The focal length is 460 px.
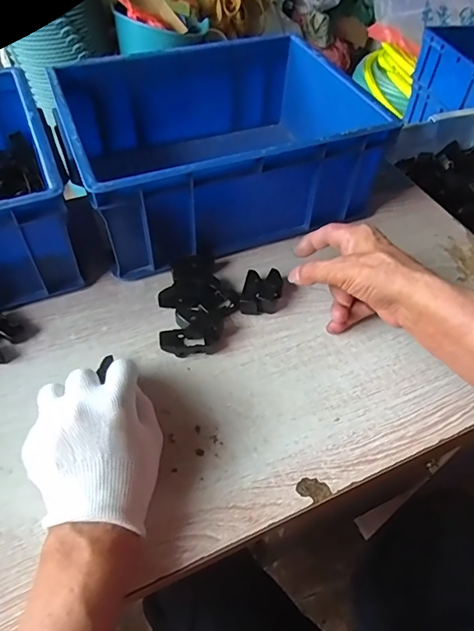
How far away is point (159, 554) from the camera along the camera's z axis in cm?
33.3

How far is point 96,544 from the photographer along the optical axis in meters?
0.297

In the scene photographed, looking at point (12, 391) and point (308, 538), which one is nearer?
point (12, 391)

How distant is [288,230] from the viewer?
0.552m

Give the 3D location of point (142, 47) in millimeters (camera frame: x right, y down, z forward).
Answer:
(-269, -759, 1291)

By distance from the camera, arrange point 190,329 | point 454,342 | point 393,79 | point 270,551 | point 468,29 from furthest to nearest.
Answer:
1. point 393,79
2. point 468,29
3. point 270,551
4. point 190,329
5. point 454,342

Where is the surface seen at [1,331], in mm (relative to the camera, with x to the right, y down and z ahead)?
(-226, 15, 436)

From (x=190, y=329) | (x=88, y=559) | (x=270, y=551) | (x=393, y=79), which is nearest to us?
(x=88, y=559)

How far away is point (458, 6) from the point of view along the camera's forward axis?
49.77 inches

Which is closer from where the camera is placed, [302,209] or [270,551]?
[302,209]

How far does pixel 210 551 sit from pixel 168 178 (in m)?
0.318

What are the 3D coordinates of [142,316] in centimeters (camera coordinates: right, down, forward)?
(-9.9, 0.1, 47.4)

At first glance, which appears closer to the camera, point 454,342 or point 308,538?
point 454,342

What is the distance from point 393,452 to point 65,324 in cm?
33.5

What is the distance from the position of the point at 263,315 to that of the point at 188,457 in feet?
0.553

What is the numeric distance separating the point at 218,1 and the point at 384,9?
2.006 ft

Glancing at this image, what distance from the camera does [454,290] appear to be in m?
0.353

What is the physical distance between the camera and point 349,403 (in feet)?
1.376

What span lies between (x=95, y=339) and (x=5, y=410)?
101mm

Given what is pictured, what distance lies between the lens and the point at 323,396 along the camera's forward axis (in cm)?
42.3

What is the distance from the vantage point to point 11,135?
572mm

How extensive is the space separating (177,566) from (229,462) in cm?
8.7

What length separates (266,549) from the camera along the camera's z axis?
3.288ft
